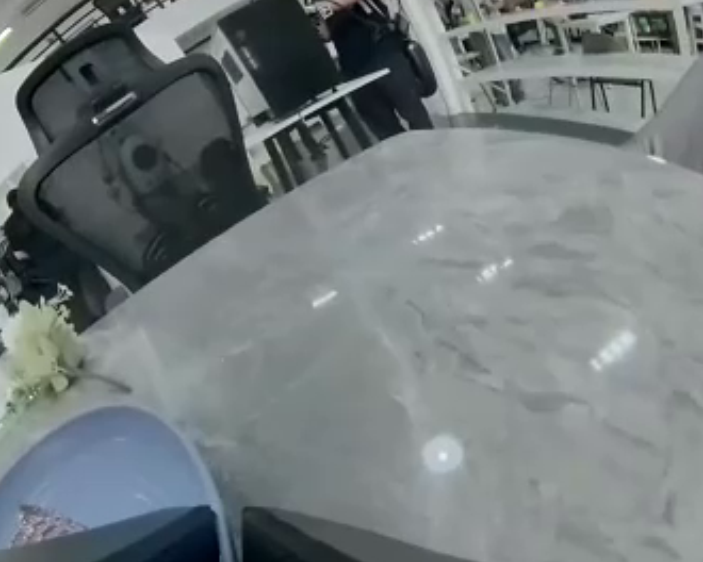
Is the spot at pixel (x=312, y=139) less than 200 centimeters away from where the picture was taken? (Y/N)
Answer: Y
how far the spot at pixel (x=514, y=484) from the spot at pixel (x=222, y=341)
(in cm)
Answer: ~18.7 centimeters
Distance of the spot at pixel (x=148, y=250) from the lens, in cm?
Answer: 65.2 centimeters, roughly.
